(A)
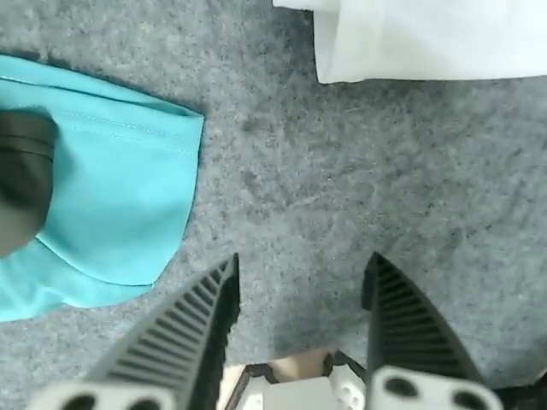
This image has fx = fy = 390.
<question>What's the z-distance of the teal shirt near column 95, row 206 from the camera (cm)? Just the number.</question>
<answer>19.4</answer>
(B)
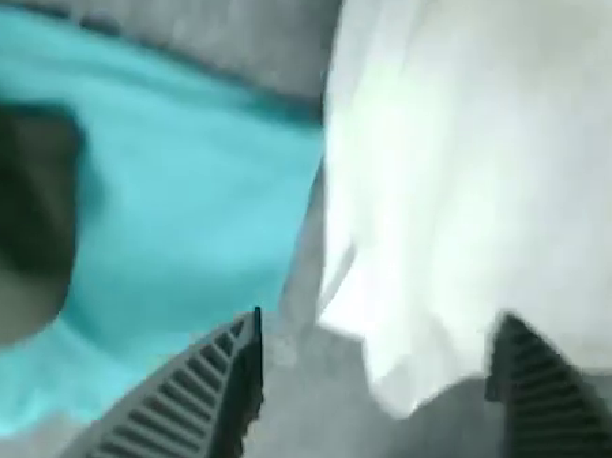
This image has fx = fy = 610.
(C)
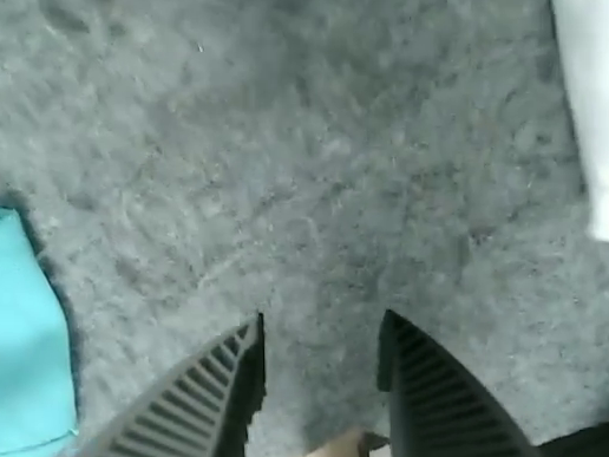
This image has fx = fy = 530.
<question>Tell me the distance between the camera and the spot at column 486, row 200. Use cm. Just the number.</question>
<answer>18.6</answer>
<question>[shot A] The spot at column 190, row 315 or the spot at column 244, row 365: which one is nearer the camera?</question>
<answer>spot at column 190, row 315</answer>
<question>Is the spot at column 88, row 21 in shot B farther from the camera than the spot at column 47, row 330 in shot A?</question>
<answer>no</answer>
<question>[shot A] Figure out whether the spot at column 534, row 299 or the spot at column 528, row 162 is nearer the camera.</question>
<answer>spot at column 528, row 162</answer>
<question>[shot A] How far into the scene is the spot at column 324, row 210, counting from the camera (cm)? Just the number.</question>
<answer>21.0</answer>
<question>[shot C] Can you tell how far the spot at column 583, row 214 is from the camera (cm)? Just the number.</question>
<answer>19.0</answer>
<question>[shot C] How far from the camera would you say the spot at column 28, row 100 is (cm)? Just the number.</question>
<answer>16.4</answer>
